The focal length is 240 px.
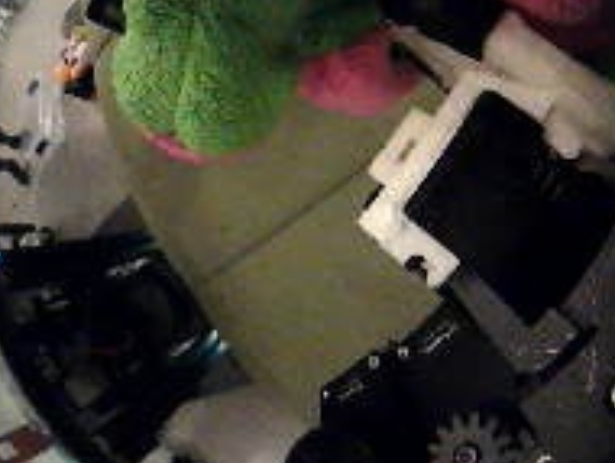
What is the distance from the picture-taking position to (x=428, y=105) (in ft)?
0.906

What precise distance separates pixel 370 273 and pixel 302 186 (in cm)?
14.7

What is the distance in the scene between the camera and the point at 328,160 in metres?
0.308

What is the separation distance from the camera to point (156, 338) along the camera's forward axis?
54.6 centimetres

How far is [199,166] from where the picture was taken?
342mm

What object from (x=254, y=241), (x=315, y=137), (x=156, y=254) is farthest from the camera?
(x=156, y=254)

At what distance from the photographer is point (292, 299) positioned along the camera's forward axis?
1.152ft

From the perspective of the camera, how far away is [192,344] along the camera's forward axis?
0.433 meters

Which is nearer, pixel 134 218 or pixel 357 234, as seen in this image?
pixel 357 234

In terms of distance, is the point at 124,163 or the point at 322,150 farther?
the point at 124,163

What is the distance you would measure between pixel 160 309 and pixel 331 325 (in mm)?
420

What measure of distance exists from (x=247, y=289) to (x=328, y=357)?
0.156 meters

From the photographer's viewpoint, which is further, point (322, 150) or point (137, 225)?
point (137, 225)

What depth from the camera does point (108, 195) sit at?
96.7 cm

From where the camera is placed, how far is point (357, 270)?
327mm

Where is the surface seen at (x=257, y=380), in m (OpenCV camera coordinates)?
(-0.085, 0.258, 0.396)

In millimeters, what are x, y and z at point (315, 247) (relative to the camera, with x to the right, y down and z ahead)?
(11, 22, 332)

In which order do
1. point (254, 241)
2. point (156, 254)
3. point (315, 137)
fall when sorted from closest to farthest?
point (315, 137)
point (254, 241)
point (156, 254)

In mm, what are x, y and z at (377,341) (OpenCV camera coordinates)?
(96, 162, 341)

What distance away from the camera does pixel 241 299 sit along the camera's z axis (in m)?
0.370

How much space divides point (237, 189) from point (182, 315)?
0.376m

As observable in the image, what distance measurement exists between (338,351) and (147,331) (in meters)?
0.489

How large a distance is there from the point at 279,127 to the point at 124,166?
1.020 feet
